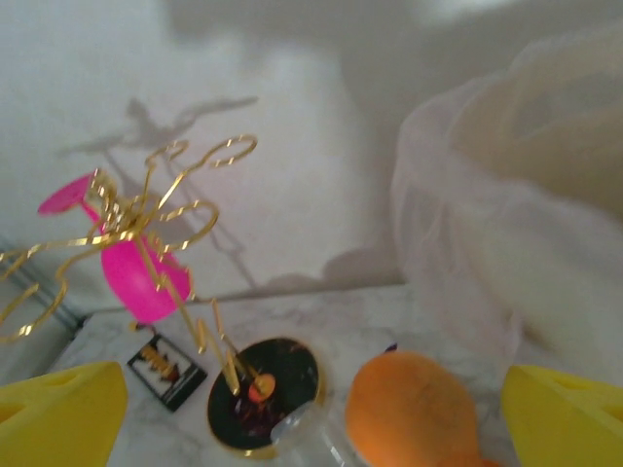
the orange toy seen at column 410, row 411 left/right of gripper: right
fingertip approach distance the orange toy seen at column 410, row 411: 163 millimeters
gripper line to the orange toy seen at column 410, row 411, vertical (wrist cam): 197 millimeters down
